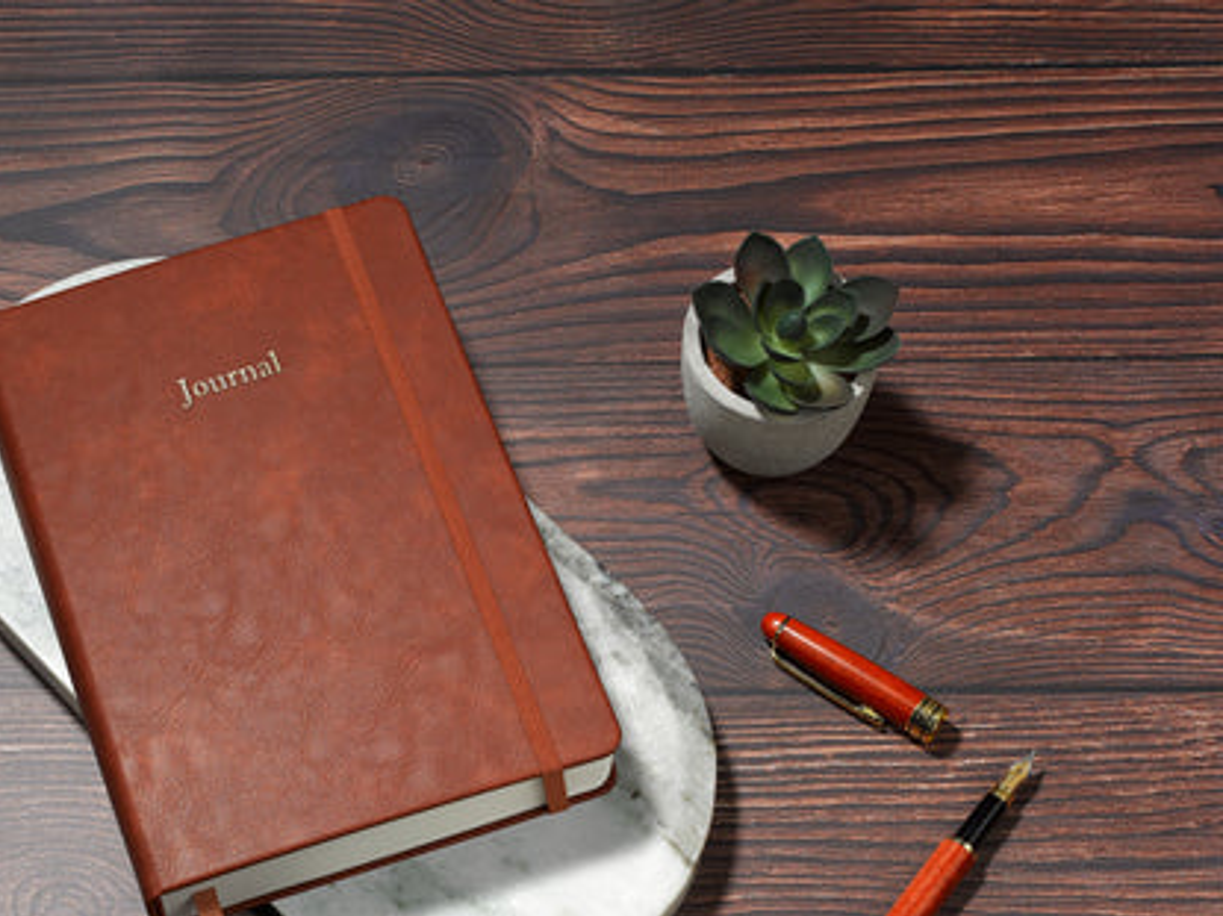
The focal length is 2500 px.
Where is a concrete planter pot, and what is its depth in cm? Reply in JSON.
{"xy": [755, 422], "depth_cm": 83.1}
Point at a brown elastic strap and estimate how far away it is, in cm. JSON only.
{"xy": [452, 519], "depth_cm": 77.1}
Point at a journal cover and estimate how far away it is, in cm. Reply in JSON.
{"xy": [290, 564], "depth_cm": 76.9}
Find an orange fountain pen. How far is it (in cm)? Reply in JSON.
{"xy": [912, 914], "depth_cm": 80.1}
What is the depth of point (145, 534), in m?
0.773
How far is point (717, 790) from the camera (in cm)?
82.7
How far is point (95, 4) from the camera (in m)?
0.936
